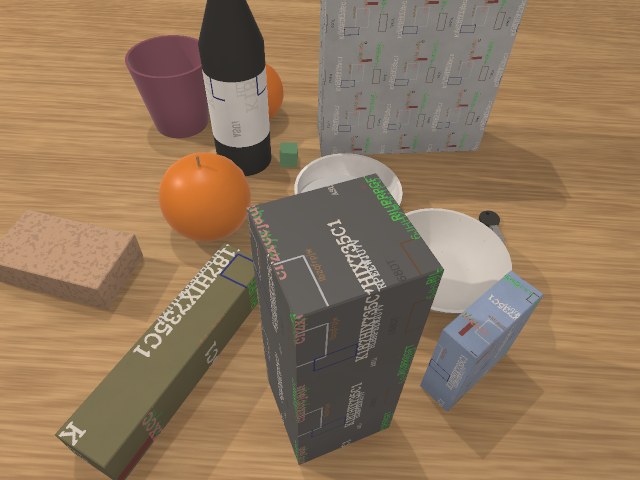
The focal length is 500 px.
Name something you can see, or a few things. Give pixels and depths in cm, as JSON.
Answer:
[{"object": "key", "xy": [491, 222], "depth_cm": 50.6}]

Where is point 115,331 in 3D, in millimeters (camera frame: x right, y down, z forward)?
(-171, 76, 420)

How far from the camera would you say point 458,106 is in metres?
0.54

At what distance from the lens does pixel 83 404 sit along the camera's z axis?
339mm

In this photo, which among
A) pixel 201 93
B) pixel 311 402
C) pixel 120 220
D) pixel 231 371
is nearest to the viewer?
pixel 311 402

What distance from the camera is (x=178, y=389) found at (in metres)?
0.36

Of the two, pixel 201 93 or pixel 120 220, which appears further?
pixel 201 93

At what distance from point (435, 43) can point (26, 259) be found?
41.5 centimetres

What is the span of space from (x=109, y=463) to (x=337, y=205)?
0.22m

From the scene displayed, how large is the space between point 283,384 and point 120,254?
0.21 meters

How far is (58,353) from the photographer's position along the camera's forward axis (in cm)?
40.6

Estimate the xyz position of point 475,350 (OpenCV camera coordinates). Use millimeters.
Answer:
(99, 70, 319)

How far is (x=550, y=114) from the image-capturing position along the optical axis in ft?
2.08

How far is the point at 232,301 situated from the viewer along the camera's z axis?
39.5 centimetres

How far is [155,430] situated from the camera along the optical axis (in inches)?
14.07

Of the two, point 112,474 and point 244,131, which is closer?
point 112,474

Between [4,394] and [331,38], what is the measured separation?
402 millimetres

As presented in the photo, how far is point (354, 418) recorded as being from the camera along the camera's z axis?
327mm
